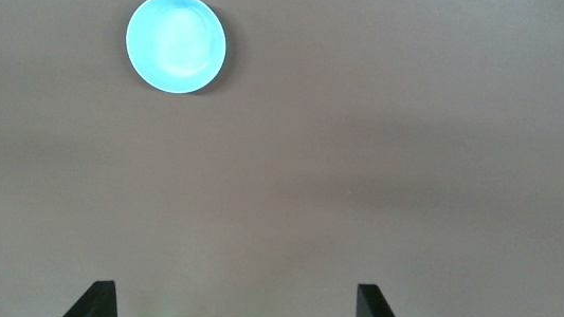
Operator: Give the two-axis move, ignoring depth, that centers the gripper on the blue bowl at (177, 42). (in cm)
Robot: Go 10.4cm left and 14.9cm up.
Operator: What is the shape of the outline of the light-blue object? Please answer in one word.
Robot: Round
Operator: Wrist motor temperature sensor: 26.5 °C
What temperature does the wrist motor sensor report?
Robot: It reports 26.5 °C.
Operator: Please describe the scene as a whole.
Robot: A light-blue bowl rests on a plain, greyish-brown surface near the top edge of the view. Two dark gripper tips are visible at the bottom edge, and the rest of the surface is empty.
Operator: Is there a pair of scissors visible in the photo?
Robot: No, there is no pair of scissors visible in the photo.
